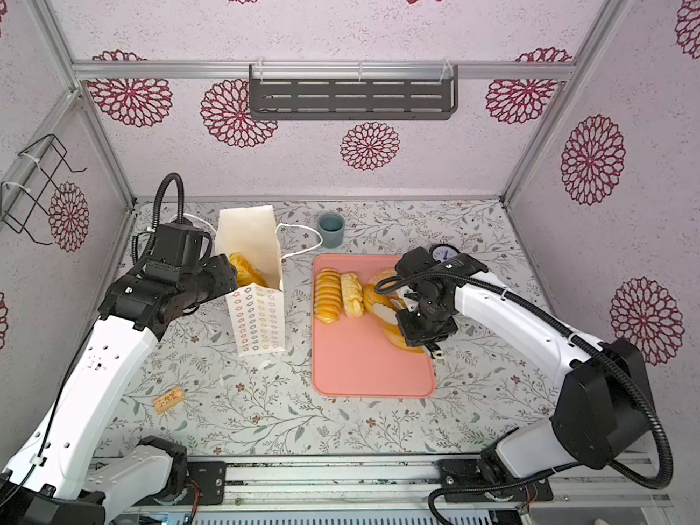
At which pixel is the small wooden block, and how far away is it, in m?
(175, 396), 0.846 m
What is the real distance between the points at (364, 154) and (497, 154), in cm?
38.8
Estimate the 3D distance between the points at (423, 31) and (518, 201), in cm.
64.2
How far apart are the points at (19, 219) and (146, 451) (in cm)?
47.1
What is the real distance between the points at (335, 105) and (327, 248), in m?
0.379
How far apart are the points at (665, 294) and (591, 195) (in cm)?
28.4
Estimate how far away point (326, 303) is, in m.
0.967
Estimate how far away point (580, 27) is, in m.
0.895
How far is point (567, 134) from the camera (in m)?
1.020
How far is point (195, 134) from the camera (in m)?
1.104
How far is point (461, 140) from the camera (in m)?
1.134
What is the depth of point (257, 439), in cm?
80.8
